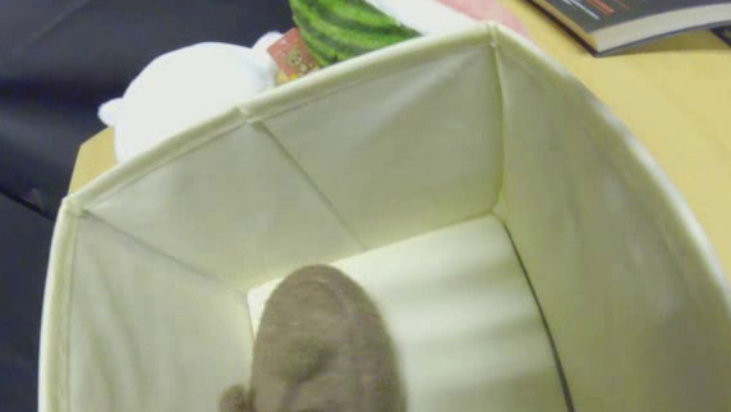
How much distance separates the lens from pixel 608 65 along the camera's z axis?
32.8 centimetres

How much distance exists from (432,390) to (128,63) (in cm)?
62.7

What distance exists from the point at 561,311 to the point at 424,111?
12.1cm

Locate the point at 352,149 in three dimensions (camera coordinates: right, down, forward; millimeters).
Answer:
(-5, -28, 177)

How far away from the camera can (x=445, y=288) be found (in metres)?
0.232

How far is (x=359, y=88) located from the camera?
15.1cm

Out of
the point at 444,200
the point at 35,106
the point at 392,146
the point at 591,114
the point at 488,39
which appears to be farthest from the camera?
the point at 35,106

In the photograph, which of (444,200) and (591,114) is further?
(444,200)

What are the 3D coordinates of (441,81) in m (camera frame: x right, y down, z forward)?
(0.031, -0.058, 0.156)

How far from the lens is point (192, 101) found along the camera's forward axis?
261 millimetres

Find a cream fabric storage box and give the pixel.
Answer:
(603, 309)

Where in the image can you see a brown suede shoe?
(318, 385)

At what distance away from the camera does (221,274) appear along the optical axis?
23.1cm

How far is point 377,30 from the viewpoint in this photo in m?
0.241

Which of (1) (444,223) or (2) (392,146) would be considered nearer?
(2) (392,146)

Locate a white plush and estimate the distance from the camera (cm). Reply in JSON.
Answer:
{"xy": [182, 92], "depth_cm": 26.8}

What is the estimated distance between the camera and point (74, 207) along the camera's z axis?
0.484 ft

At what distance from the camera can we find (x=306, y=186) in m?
0.189

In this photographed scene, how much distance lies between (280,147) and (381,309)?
12.7cm

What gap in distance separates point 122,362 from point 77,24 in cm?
58.0
